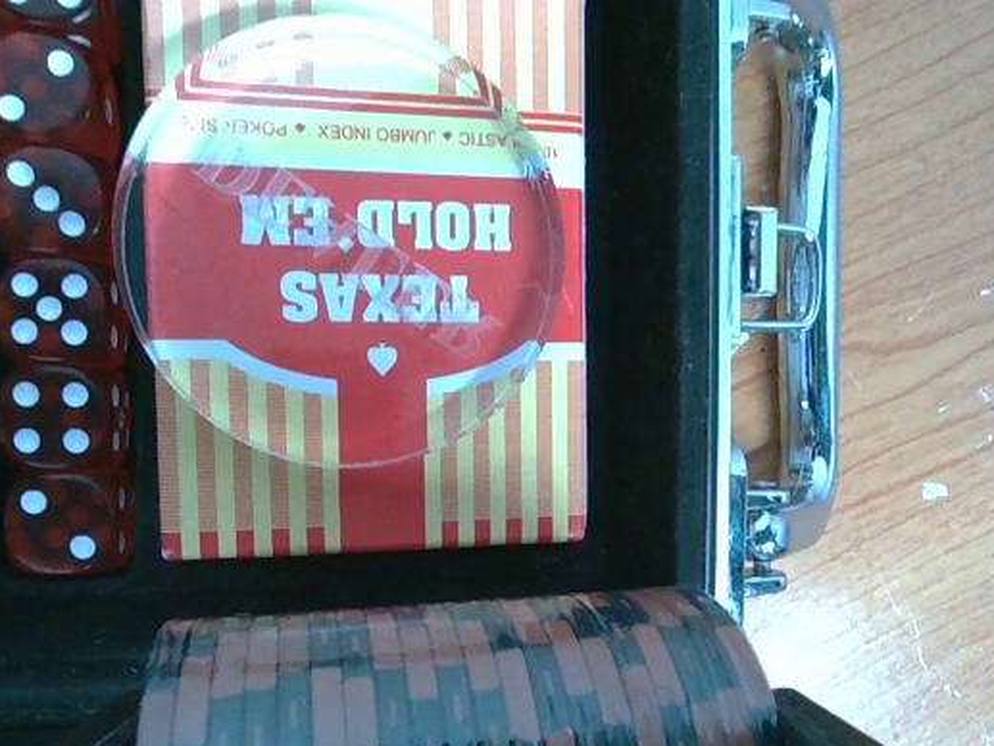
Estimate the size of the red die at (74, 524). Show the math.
True span: about 1.8 cm
Edges: (4, 524), (133, 524)
Span in pixels = 133 - 4 = 129 px
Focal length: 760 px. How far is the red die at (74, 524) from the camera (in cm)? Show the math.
Distance = focal length * true span / span in pixels = 760 * 1.8 / 129 = 10.6 cm
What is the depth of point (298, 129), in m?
0.103
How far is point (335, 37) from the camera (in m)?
0.105
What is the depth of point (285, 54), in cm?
10.3
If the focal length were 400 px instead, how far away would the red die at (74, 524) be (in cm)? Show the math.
Distance = focal length * true span / span in pixels = 400 * 1.8 / 129 = 5.6 cm
